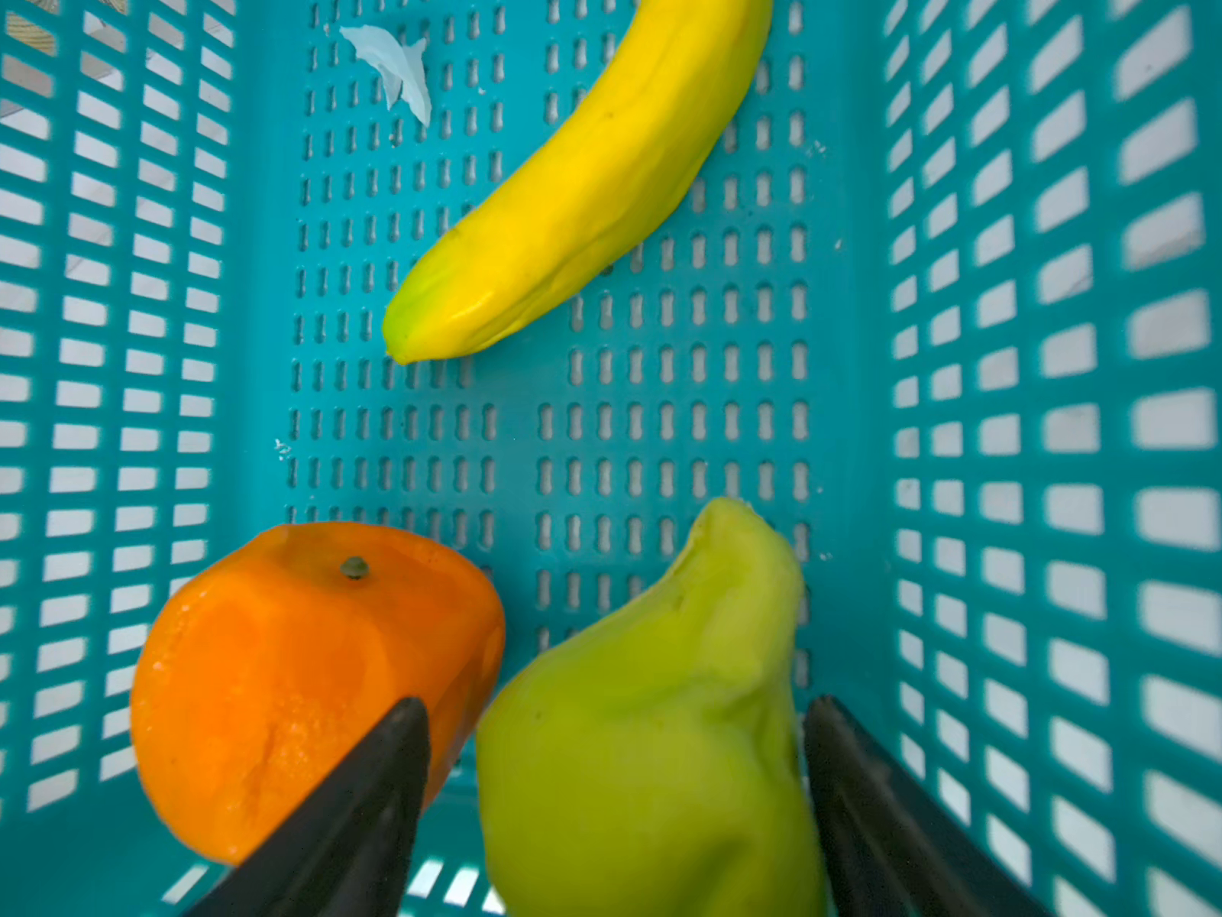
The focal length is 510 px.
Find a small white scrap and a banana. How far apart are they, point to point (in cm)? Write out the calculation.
Small white scrap: at (396, 63), depth ≈ 16.4 cm
Banana: at (577, 200), depth ≈ 12.5 cm
Difference in the image plane ≈ 8.4 cm
Depth difference = 16.4 - 12.5 = 3.9 cm
Straight-line distance = sqrt(difference in the image plane^2 + depth difference^2) = sqrt(8.4^2 + 3.9^2) = 9.3 cm
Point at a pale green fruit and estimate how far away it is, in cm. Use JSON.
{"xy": [651, 716], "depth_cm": 7.6}
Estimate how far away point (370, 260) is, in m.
0.166
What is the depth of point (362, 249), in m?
0.167
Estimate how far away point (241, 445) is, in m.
0.173
